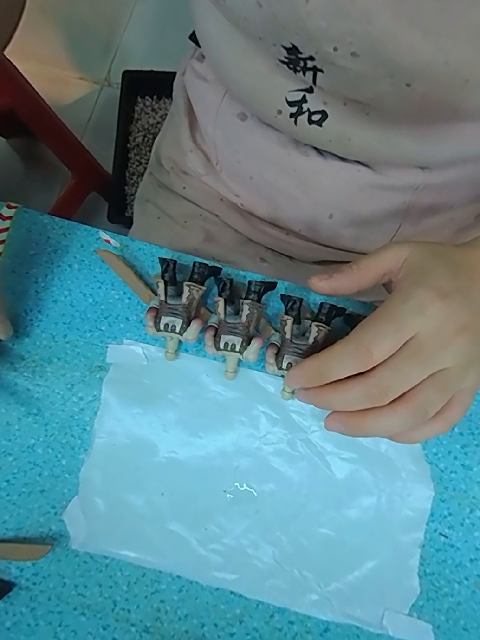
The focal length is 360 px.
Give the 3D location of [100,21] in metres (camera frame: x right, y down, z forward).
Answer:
(-0.405, -0.871, 1.056)

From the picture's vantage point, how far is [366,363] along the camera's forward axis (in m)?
0.172

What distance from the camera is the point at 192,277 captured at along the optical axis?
21.5 cm

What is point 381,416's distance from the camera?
176mm

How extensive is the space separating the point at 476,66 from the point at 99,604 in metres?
0.336

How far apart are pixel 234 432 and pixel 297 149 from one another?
24.0cm

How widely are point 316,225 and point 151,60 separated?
107.4 centimetres

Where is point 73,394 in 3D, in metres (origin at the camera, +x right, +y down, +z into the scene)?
(-0.102, 0.045, 0.222)

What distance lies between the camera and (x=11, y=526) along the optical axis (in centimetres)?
20.8

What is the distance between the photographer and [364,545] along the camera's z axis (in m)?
0.204

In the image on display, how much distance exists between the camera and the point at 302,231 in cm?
34.5

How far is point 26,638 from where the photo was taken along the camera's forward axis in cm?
19.6

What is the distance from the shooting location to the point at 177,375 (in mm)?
224

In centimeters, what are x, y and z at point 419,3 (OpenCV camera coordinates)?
(7.8, -13.8, 15.8)

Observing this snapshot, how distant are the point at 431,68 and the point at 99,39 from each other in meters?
1.246

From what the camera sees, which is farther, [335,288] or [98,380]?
[98,380]

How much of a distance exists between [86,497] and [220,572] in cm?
8.7

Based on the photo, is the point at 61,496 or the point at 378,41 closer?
the point at 378,41

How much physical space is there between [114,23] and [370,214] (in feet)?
4.018

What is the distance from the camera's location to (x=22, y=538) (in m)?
0.206
